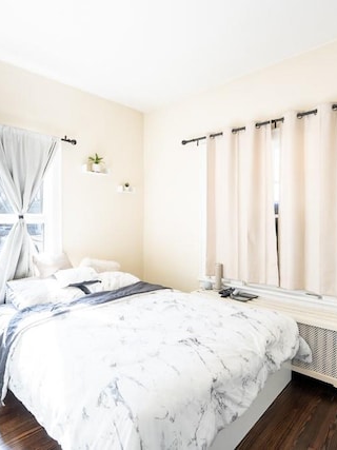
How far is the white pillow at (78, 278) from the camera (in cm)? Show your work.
Opposite edges: (56, 280), (96, 271)
Physical size: about 36.4 cm
Size in the image = sqrt((96 - 56)^2 + (280 - 271)^2) = 41 px
Focal length: about 290 px
Depth = focal length * physical size / size in the image = 290 * 36.4 / 41 = 257.5 cm
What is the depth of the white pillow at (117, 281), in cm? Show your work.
Opposite edges: (99, 285), (139, 278)
Physical size: about 37.7 cm
Size in the image = sqrt((139 - 99)^2 + (285 - 278)^2) = 41 px
Depth = focal length * physical size / size in the image = 290 * 37.7 / 41 = 266.7 cm
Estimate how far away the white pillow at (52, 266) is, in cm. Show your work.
Opposite edges: (35, 265), (71, 265)
Physical size: about 34.4 cm
Size in the image = 71 - 35 = 36 px
Depth = focal length * physical size / size in the image = 290 * 34.4 / 36 = 277.1 cm
